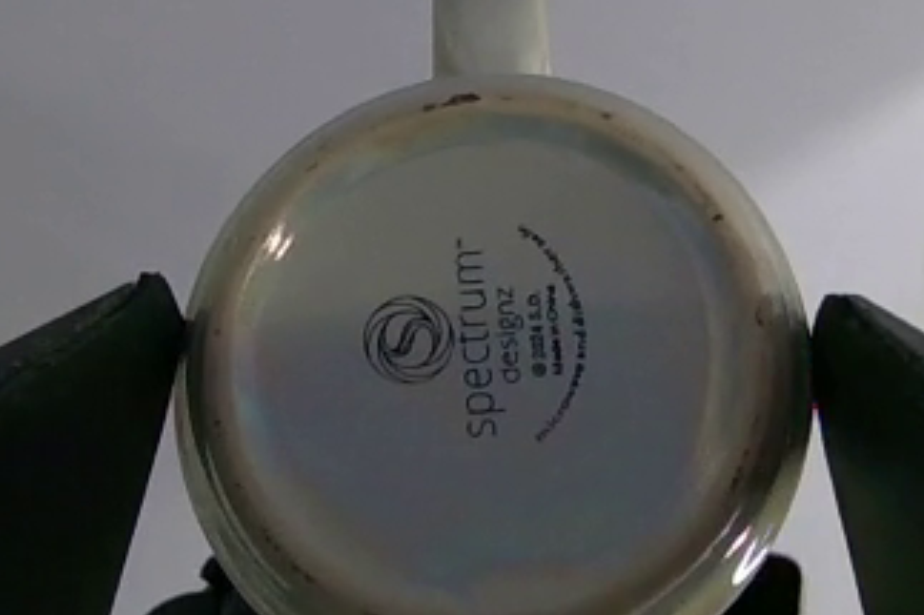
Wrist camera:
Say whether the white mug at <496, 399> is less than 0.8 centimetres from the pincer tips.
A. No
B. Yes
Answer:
A. No
